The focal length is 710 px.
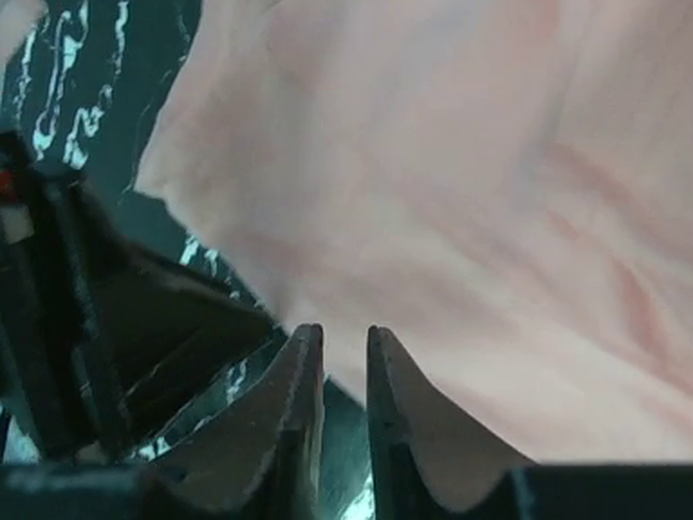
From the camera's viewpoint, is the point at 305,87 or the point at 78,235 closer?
the point at 78,235

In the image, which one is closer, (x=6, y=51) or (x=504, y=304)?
(x=6, y=51)

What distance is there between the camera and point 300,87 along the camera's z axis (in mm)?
277

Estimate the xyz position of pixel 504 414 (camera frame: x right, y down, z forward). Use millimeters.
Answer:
(54, 52, 240)

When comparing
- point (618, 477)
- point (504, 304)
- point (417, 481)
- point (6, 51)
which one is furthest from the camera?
point (504, 304)

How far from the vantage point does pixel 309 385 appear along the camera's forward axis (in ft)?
0.349

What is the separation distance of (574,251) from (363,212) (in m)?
0.082

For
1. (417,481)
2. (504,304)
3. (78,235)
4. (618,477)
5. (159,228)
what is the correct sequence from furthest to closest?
(159,228) > (504,304) > (78,235) > (417,481) > (618,477)

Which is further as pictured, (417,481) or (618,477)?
(417,481)

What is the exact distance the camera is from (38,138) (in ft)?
1.483

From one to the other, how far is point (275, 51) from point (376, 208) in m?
0.081

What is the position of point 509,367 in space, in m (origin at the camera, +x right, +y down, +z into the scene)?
(0.054, 0.036, 0.235)

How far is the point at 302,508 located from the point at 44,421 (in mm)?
148

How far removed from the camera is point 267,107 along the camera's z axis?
0.292 metres

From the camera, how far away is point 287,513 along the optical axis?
2.99 inches

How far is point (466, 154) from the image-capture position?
228mm

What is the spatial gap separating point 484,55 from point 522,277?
0.231 feet

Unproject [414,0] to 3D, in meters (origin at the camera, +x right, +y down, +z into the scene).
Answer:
(0.022, -0.086, 0.231)

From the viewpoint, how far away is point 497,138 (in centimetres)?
21.9

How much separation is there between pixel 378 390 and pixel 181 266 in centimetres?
19.7

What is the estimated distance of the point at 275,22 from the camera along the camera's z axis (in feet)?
0.915

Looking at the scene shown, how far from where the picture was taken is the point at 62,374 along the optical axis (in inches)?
8.46
